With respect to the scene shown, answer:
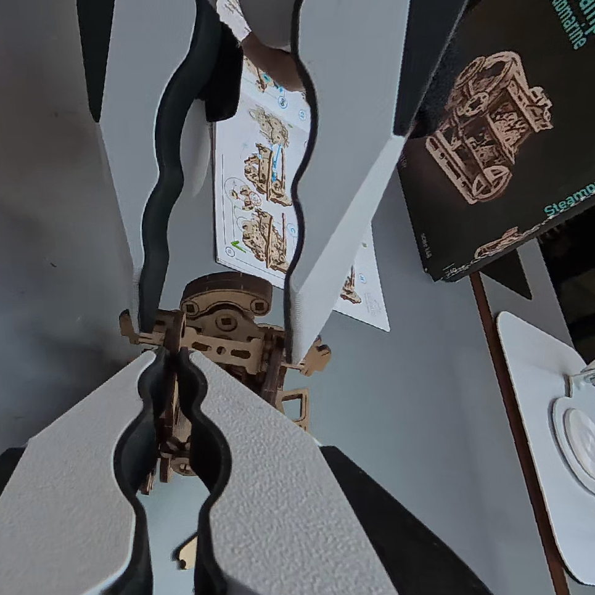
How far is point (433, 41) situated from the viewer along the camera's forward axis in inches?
5.33

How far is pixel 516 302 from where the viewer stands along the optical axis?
0.542 meters

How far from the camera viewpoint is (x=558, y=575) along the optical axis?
362mm

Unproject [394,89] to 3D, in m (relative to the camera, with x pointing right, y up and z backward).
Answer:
(0.020, 0.046, -0.137)

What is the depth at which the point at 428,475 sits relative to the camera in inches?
12.38

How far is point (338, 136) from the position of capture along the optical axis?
0.455 ft

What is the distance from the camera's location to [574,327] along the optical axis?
2.081 metres

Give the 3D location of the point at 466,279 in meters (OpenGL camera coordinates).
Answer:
(0.136, 0.006, -0.487)

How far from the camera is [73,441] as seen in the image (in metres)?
0.085

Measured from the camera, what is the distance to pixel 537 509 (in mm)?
389

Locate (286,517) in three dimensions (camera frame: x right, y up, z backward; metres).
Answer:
(-0.002, -0.036, -0.076)

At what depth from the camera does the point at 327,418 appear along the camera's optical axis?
276mm
